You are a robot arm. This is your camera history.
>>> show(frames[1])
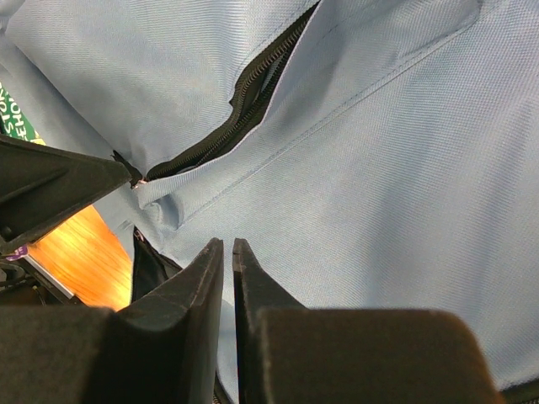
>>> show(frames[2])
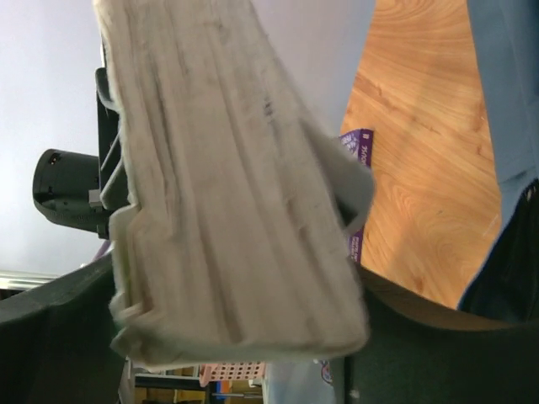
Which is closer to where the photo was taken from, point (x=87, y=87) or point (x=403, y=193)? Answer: Point (x=403, y=193).
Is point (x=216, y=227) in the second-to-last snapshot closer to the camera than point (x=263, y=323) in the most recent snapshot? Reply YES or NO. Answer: NO.
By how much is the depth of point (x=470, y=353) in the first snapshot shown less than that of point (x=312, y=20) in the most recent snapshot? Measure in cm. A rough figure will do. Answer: 57 cm.
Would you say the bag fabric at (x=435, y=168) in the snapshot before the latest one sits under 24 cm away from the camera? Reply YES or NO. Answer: YES.
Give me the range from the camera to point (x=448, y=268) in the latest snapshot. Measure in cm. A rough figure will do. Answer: 34 cm.
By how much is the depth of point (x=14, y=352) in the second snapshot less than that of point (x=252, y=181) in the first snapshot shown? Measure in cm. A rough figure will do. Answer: 18 cm.
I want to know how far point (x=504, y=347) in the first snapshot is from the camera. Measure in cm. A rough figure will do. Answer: 17 cm.
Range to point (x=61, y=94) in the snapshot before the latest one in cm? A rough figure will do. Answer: 26 cm.
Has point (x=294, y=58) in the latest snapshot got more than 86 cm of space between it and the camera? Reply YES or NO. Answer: NO.
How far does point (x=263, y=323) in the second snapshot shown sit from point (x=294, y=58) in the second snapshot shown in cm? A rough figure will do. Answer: 62 cm.
